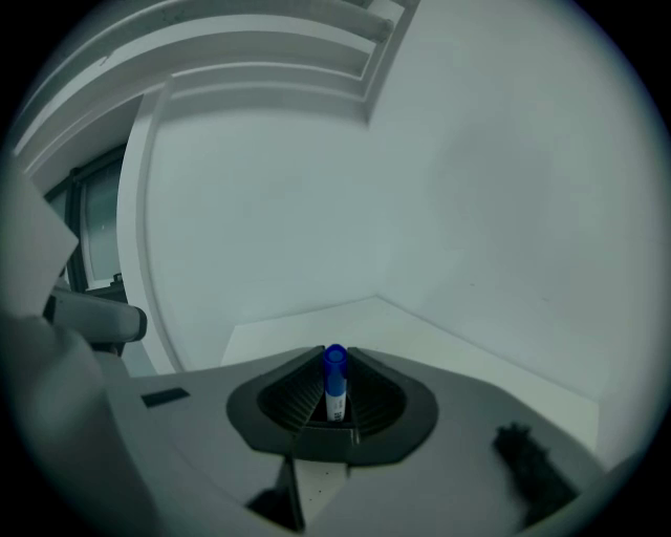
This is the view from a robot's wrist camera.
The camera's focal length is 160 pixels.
Please give distance of the blue-capped pen at (333, 383) from the spot at pixel (330, 312). -> Straight line: 50 cm.
